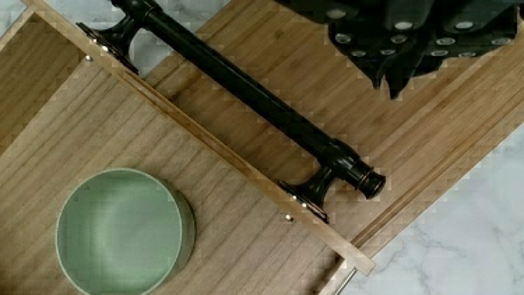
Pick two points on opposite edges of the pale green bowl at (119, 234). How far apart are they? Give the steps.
Actual size ≈ 11.2 cm
Edge pixels: (73, 284), (171, 186)
Apparent size = √((171 - 73)² + (284 - 186)²) = 139 px
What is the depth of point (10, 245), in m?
0.42
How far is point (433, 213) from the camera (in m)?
0.43
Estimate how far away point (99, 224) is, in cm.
40.8
